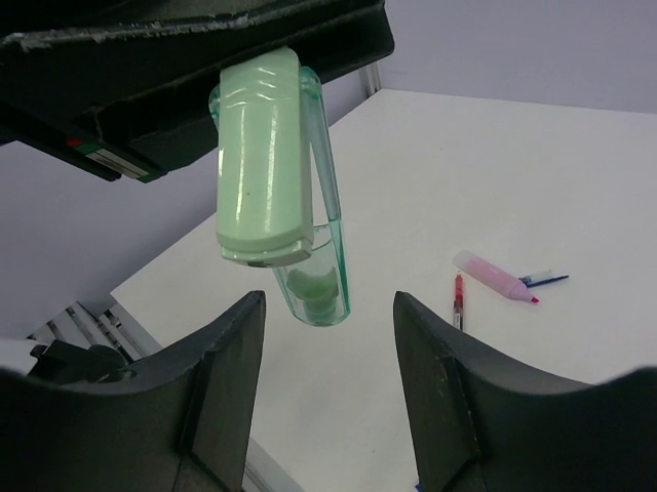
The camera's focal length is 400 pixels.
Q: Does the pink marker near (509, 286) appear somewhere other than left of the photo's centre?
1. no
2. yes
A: 2. yes
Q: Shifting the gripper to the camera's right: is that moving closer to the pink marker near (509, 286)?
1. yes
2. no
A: 1. yes
